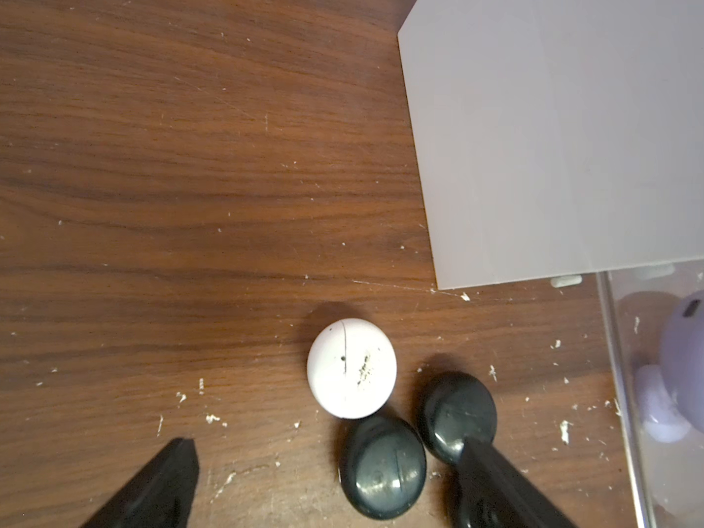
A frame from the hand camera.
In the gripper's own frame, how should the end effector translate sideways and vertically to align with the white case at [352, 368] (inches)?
Right 0.6 inches, down 1.6 inches
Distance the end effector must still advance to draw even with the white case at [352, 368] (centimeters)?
6.6 centimeters
